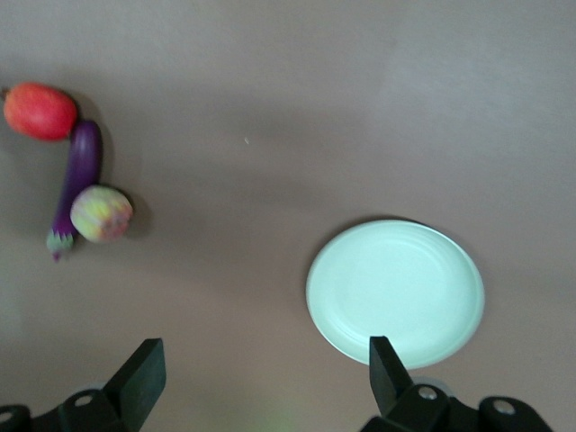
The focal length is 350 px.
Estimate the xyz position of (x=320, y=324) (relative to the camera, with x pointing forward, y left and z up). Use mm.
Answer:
(497, -44, -153)

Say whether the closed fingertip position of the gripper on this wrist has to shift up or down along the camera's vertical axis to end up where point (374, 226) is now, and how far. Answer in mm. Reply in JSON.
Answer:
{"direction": "up", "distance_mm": 48}

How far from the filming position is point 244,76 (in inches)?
17.13

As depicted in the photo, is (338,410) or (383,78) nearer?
(383,78)

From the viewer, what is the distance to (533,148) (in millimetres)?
396

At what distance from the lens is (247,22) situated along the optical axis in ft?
1.359

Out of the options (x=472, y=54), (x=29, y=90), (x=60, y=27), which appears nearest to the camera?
(x=472, y=54)

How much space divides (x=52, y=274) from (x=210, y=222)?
325 millimetres

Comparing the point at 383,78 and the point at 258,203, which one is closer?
the point at 383,78

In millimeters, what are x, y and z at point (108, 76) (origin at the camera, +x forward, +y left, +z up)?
(470, 248, 193)

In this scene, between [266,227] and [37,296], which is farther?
[37,296]

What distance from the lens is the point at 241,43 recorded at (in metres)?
0.423

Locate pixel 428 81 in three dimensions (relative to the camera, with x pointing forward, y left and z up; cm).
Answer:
(39.6, -15.9, 15.6)

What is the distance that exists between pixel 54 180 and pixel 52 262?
151 mm

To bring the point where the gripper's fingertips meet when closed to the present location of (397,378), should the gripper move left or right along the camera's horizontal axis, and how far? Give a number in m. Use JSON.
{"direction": "right", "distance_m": 0.046}

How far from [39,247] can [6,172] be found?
0.433 ft

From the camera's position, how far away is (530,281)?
445mm

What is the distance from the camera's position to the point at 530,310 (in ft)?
1.501

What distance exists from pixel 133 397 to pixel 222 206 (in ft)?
1.274

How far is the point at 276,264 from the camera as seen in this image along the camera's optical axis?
51.0cm

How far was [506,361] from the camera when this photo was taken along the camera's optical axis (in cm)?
48.8

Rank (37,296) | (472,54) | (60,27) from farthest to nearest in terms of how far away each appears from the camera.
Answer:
(37,296)
(60,27)
(472,54)

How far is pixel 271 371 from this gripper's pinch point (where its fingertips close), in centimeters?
45.6

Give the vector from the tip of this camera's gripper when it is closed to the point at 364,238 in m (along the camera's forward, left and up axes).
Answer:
(0.295, -0.109, 0.031)

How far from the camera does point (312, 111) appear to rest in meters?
0.432

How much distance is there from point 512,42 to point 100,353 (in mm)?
783

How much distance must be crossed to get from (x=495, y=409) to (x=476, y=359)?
1.573ft
